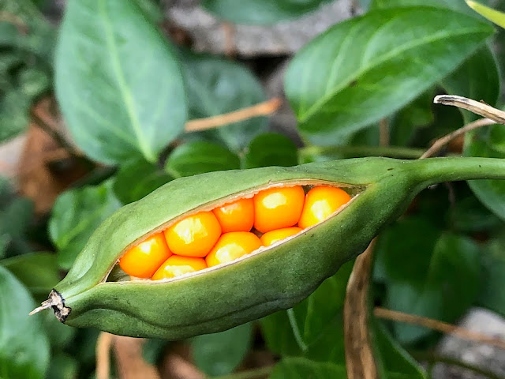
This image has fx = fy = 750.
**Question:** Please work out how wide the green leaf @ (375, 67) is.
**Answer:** 0.020 m

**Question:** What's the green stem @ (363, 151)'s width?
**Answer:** 0.002 m

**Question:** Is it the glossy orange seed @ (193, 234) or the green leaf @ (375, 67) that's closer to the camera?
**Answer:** The glossy orange seed

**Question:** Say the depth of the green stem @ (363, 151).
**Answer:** 0.167 m

